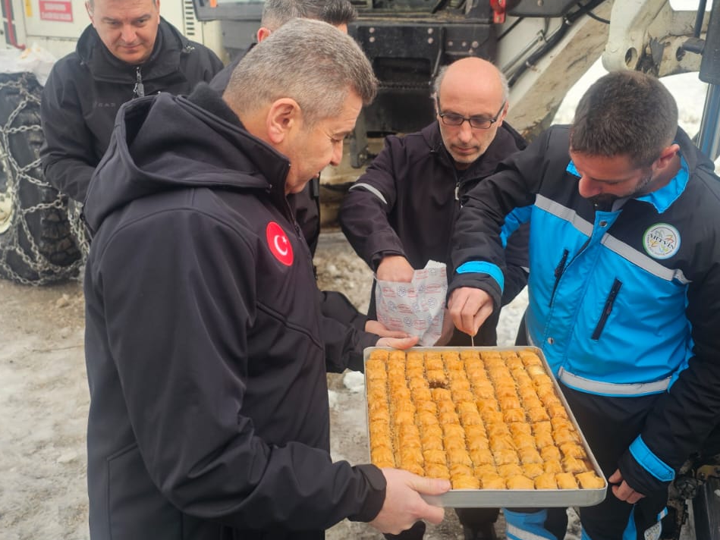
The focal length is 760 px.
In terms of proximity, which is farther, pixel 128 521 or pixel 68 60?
pixel 68 60

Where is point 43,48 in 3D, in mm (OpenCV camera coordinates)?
(-2842, -2000, 6904)

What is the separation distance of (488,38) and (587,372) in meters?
2.97

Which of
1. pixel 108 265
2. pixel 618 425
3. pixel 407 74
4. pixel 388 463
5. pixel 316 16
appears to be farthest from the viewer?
pixel 407 74

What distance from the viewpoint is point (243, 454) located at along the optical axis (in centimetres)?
155

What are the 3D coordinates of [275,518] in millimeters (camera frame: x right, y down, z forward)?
(-173, 514, 1604)

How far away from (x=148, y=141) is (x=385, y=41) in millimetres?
3695

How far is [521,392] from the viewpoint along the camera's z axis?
2.56 metres

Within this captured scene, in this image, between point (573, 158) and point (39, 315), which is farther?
point (39, 315)

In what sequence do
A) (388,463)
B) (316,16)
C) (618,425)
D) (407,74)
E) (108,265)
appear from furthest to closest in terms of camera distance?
(407,74), (316,16), (618,425), (388,463), (108,265)

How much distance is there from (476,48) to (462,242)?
8.51ft

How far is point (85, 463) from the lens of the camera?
4.06 metres

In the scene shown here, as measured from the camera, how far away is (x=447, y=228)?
3.28 m

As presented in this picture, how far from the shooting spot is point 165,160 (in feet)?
5.26

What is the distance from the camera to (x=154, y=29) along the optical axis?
3.97 meters

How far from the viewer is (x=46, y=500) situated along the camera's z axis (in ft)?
12.3

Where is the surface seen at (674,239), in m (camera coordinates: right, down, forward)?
(0.95, -0.09, 2.25)

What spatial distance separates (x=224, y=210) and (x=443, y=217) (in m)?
1.83

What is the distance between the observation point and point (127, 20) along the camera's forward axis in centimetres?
386

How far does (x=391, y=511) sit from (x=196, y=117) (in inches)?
39.6

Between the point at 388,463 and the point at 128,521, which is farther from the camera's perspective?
the point at 388,463

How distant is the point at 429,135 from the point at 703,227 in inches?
52.7

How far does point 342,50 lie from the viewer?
1.74 meters
